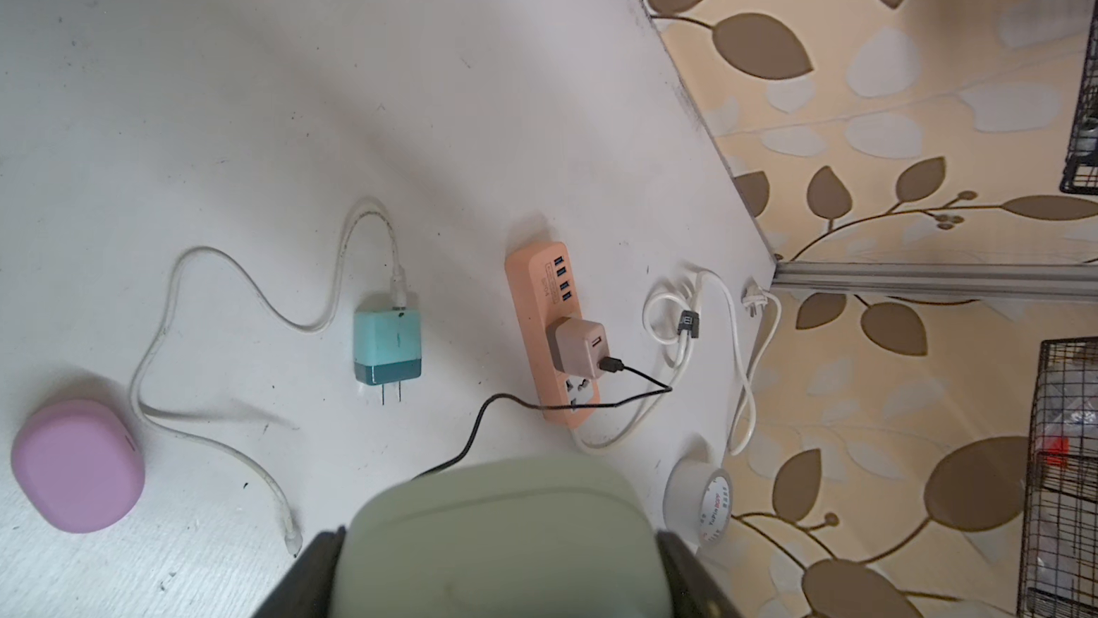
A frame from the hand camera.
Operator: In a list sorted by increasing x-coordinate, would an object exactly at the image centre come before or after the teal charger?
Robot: After.
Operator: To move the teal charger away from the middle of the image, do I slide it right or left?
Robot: Left.
